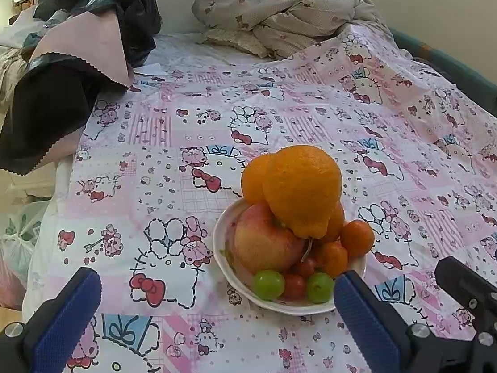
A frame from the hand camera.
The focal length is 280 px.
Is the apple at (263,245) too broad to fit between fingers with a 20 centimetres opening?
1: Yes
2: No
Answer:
2
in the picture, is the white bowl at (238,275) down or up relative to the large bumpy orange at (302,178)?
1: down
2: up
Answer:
1
